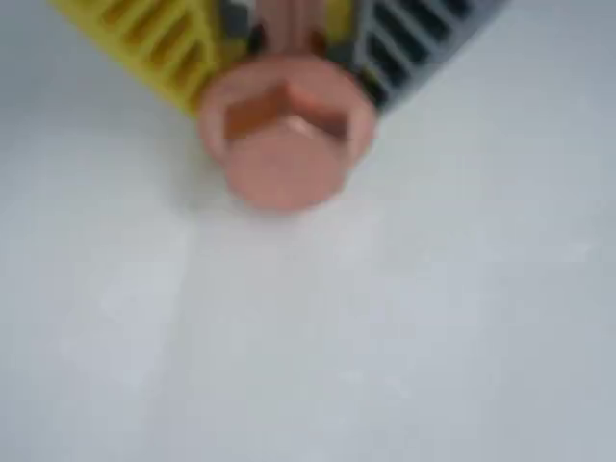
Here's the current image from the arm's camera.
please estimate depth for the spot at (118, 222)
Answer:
12.6cm
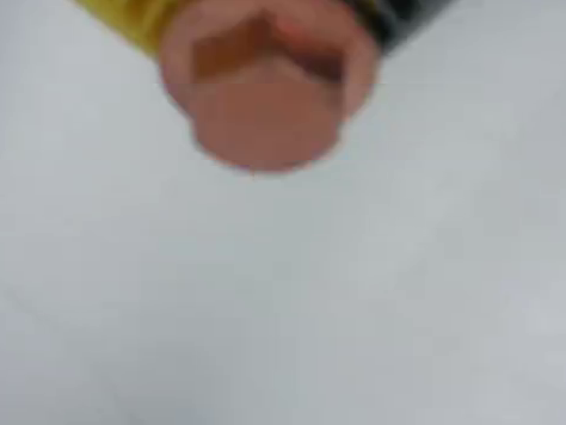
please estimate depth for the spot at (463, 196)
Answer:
29.7cm
